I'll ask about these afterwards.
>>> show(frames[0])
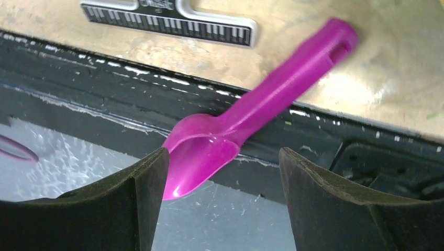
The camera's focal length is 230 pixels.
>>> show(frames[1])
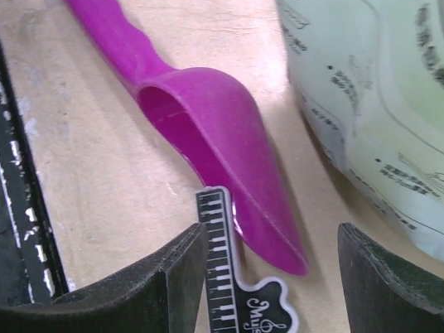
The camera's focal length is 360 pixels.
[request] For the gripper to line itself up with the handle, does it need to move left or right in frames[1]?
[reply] left
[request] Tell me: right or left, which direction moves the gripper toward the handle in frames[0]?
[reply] right
